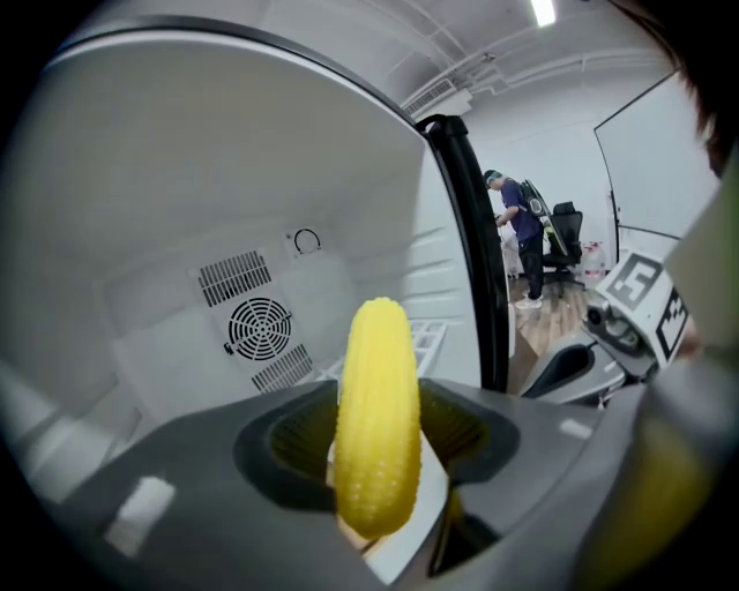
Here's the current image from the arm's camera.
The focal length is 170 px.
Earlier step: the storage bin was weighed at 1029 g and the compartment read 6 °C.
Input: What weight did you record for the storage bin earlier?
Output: The storage bin weighed 1029 g.
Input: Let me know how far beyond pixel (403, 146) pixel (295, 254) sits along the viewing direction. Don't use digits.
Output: nine centimetres
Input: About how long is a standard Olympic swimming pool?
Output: A standard Olympic swimming pool is 50 metres long.
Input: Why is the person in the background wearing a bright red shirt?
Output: The shirt is dark blue, not red.
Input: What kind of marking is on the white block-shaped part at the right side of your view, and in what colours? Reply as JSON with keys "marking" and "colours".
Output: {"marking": "square fiducial-style marker", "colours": ["black", "white"]}
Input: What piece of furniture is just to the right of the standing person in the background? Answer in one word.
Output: Chair
